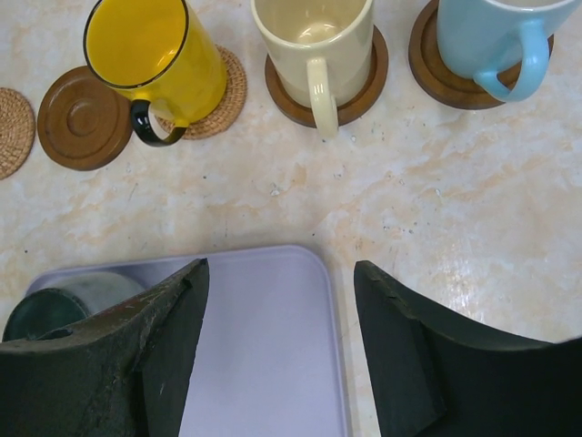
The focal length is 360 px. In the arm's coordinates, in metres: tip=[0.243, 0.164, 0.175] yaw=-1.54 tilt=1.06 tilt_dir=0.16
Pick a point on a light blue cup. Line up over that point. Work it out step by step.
Light blue cup: pixel (482, 37)
Going straight down, the gripper lands at: (326, 275)
Offset right in the picture: about 0.112 m
Offset up in the picture: about 0.148 m
Picture right, in the arm's axes = (cos(yaw), sin(yaw)) = (cos(-1.54), sin(-1.54)) = (0.031, -1.000)
Picture up, in the arm's axes = (-sin(yaw), cos(yaw)) = (1.000, 0.031)
Move = offset right * picture right + offset up * picture up = 0.112 * (0.031, -1.000) + 0.148 * (1.000, 0.031) = (0.151, -0.107) m
Target = tip + move = (0.243, 0.164) + (0.151, -0.107) = (0.394, 0.057) m
Distance to move = sqrt(0.151^2 + (-0.107)^2) = 0.185 m
Lined up to begin with (within 0.02 m)? 0.185 >= 0.02, so no
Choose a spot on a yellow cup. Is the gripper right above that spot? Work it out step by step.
Yellow cup: pixel (155, 59)
Going straight down, the gripper lands at: (326, 275)
Offset right in the picture: about -0.145 m
Offset up in the picture: about 0.192 m
Picture right, in the arm's axes = (cos(yaw), sin(yaw)) = (cos(-1.54), sin(-1.54)) = (0.031, -1.000)
Picture up, in the arm's axes = (-sin(yaw), cos(yaw)) = (1.000, 0.031)
Move = offset right * picture right + offset up * picture up = -0.145 * (0.031, -1.000) + 0.192 * (1.000, 0.031) = (0.188, 0.151) m
Target = tip + move = (0.243, 0.164) + (0.188, 0.151) = (0.431, 0.315) m
Distance to move = sqrt(0.188^2 + 0.151^2) = 0.241 m
Lined up (within 0.02 m)? 0.241 >= 0.02, so no
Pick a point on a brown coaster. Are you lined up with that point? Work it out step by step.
Brown coaster: pixel (372, 78)
Going straight down, the gripper lands at: (326, 275)
Offset right in the picture: about 0.043 m
Offset up in the picture: about 0.168 m
Picture right, in the arm's axes = (cos(yaw), sin(yaw)) = (cos(-1.54), sin(-1.54)) = (0.031, -1.000)
Picture up, in the arm's axes = (-sin(yaw), cos(yaw)) = (1.000, 0.031)
Move = offset right * picture right + offset up * picture up = 0.043 * (0.031, -1.000) + 0.168 * (1.000, 0.031) = (0.169, -0.038) m
Target = tip + move = (0.243, 0.164) + (0.169, -0.038) = (0.412, 0.126) m
Distance to move = sqrt(0.169^2 + (-0.038)^2) = 0.173 m
Lined up (within 0.02 m)? 0.173 >= 0.02, so no
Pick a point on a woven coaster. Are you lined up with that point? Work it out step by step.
Woven coaster: pixel (229, 91)
Going straight down, the gripper lands at: (326, 275)
Offset right in the picture: about -0.088 m
Offset up in the picture: about 0.171 m
Picture right, in the arm's axes = (cos(yaw), sin(yaw)) = (cos(-1.54), sin(-1.54)) = (0.031, -1.000)
Picture up, in the arm's axes = (-sin(yaw), cos(yaw)) = (1.000, 0.031)
Move = offset right * picture right + offset up * picture up = -0.088 * (0.031, -1.000) + 0.171 * (1.000, 0.031) = (0.168, 0.093) m
Target = tip + move = (0.243, 0.164) + (0.168, 0.093) = (0.411, 0.257) m
Distance to move = sqrt(0.168^2 + 0.093^2) = 0.192 m
Lined up (within 0.02 m)? 0.192 >= 0.02, so no
